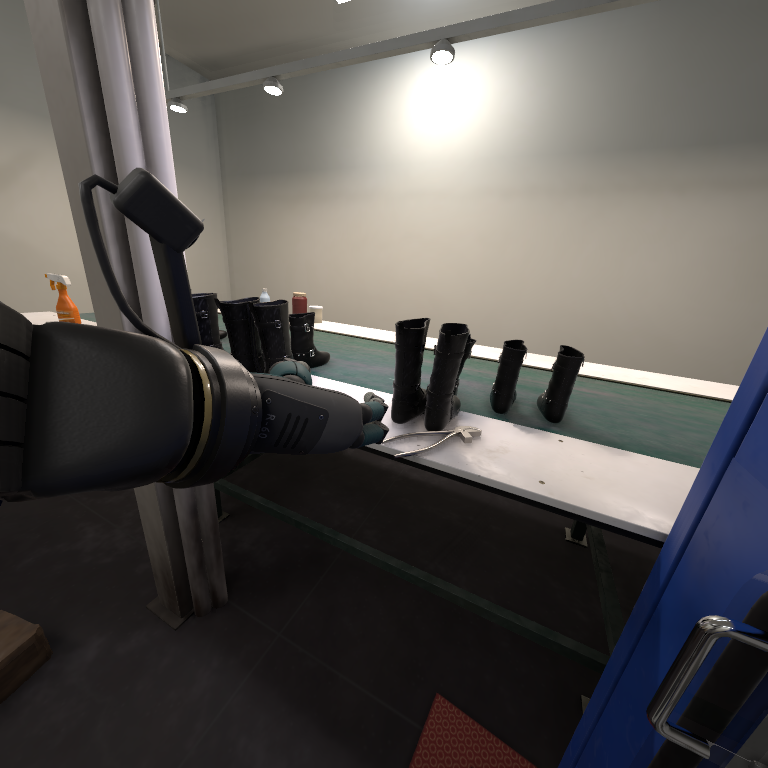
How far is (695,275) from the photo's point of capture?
2.020 metres

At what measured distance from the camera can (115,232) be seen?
68.7 centimetres

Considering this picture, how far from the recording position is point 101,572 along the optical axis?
120.9cm

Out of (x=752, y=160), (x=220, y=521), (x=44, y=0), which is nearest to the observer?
(x=44, y=0)

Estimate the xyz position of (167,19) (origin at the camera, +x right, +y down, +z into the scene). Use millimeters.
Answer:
(-1605, -2702, 2348)

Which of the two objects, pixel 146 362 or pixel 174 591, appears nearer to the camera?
pixel 146 362

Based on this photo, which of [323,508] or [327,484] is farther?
[327,484]

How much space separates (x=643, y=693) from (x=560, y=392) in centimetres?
57.0

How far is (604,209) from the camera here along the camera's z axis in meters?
2.124

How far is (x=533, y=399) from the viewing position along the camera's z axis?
1.021 metres

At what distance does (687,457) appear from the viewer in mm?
731

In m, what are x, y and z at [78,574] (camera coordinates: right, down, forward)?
(-1.153, 0.719, 1.195)

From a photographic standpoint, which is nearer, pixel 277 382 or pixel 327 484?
pixel 277 382

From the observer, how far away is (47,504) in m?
1.507

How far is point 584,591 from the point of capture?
1.286 metres

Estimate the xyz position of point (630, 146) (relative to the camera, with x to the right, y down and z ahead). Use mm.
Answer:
(1547, -1491, 1989)

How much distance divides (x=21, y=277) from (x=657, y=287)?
441.0 cm

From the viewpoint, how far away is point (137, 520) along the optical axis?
1457 mm

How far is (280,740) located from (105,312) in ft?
3.813

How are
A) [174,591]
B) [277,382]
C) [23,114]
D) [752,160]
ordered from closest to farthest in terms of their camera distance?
[277,382] → [174,591] → [752,160] → [23,114]

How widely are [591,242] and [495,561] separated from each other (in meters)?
2.160

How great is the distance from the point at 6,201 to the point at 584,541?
4.061 m

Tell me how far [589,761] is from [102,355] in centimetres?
91.3
